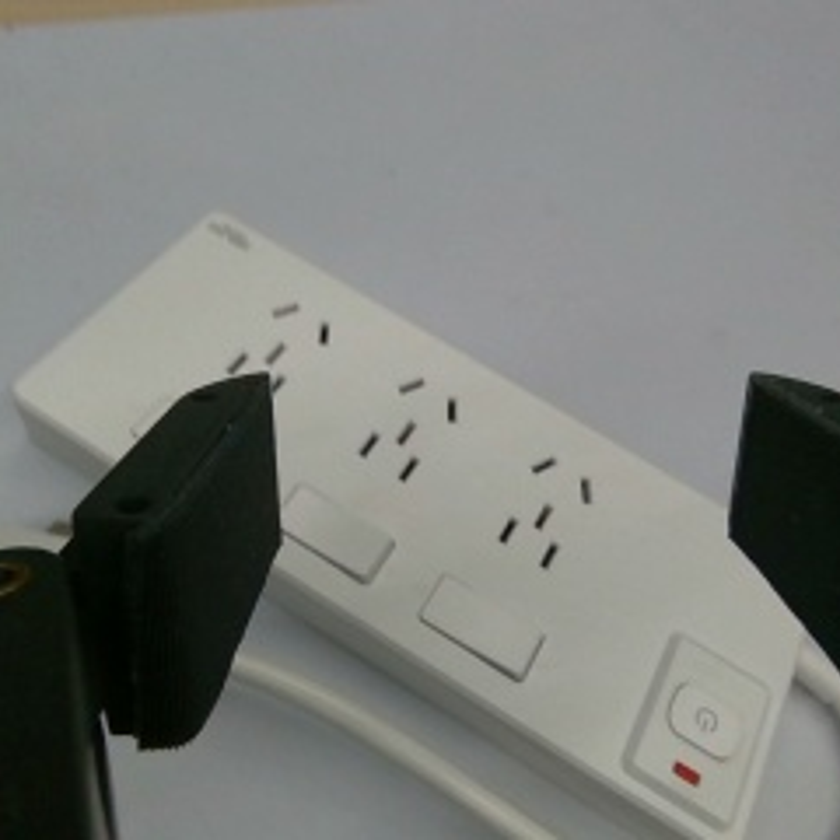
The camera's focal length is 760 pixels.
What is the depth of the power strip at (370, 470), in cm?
20.5
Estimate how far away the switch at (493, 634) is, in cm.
18.5
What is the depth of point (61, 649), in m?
0.06
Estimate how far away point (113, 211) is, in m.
0.27
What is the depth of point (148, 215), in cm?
26.8
